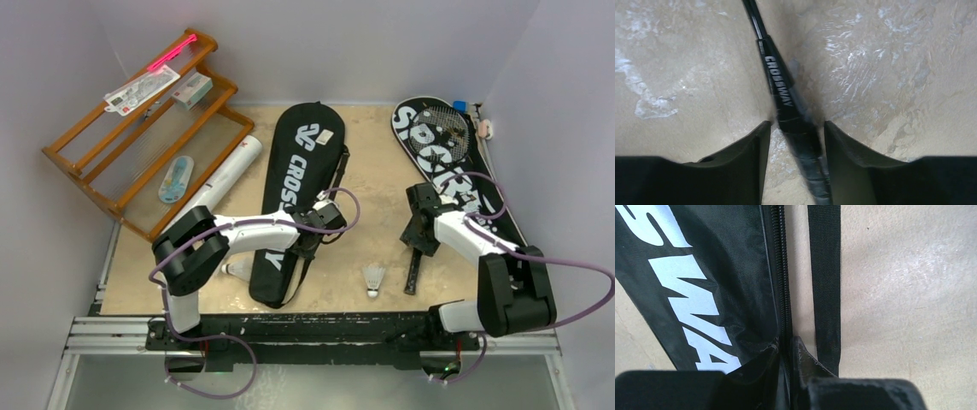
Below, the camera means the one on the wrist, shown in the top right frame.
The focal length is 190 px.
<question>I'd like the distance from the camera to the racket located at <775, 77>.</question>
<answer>About 0.122 m</answer>
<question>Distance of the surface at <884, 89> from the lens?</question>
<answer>About 0.144 m</answer>
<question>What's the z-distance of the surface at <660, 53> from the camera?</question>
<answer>About 0.123 m</answer>
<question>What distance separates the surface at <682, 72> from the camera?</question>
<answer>About 0.130 m</answer>
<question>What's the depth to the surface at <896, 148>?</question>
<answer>About 0.173 m</answer>
